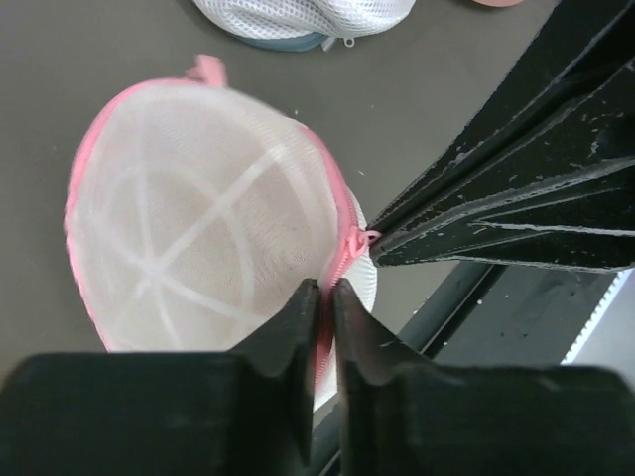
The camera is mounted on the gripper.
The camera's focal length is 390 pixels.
Question: Give the horizontal offset in the image from the fingertips to the laundry bag at (x=210, y=202). Measure in centimeters. Just the number. Count right as positive.
Answer: -4.4

Question: fingertips to the laundry bag at (x=210, y=202), forward component along the gripper's axis only in centimeters? Just the number.
Answer: 2.4

